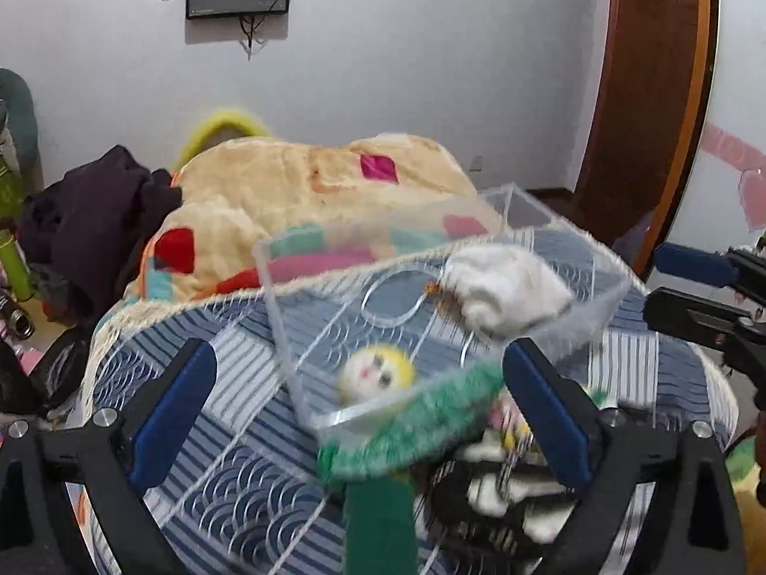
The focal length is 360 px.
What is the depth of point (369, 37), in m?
1.379
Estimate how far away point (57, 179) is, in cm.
118.3
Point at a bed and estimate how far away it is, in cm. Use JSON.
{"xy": [220, 448], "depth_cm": 20.0}
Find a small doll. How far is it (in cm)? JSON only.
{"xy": [374, 371], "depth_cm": 21.3}
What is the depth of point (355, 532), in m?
0.133
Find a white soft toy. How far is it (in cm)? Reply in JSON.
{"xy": [503, 293], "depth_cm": 26.3}
